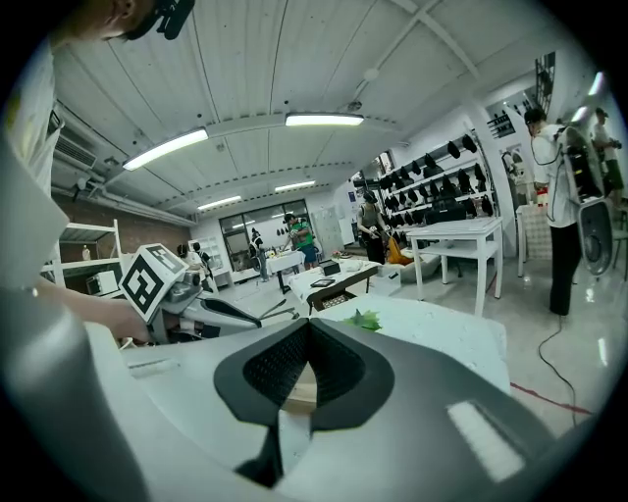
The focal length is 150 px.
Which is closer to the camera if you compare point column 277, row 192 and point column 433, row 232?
point column 433, row 232
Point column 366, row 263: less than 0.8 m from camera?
No
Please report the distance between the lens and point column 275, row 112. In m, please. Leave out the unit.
1.67
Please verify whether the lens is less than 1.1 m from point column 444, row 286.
No
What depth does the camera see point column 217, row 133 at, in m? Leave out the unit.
1.50
